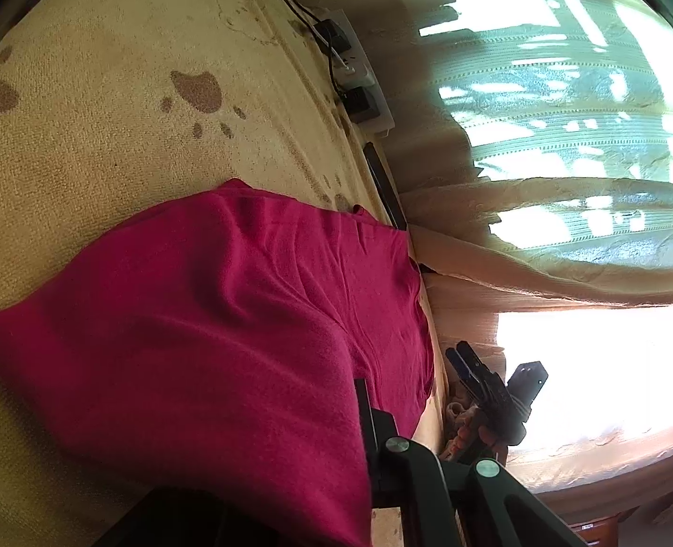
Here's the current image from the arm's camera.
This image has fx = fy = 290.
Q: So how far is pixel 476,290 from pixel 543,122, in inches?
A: approx 14.3 in
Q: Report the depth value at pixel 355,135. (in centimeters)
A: I'd say 36.2 cm.
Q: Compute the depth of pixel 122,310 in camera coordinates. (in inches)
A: Looks like 3.1 in.
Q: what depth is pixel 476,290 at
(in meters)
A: The depth is 0.539 m.
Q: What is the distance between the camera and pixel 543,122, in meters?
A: 0.376 m or so.
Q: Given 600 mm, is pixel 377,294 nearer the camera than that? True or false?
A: True.
